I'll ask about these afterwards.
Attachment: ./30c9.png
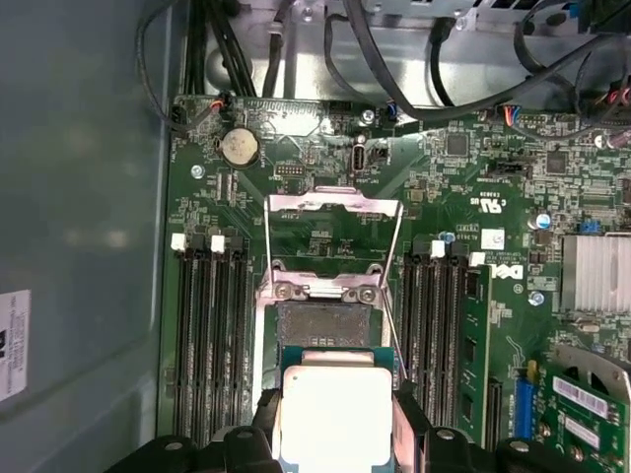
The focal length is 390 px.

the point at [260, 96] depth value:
23.5 cm.
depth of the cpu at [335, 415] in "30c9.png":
15.1 cm.
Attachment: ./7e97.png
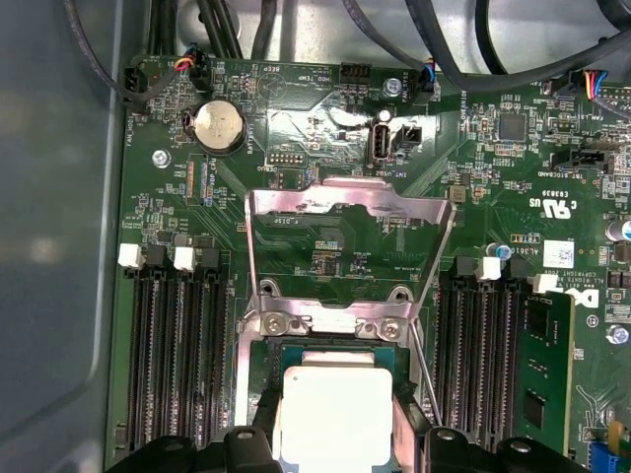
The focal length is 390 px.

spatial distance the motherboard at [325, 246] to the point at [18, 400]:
11.3 cm.
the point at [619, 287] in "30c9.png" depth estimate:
21.1 cm.
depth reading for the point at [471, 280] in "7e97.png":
15.6 cm.
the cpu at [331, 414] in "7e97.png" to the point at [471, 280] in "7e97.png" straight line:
7.6 cm.
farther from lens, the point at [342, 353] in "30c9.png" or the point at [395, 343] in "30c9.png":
The point at [395, 343] in "30c9.png".
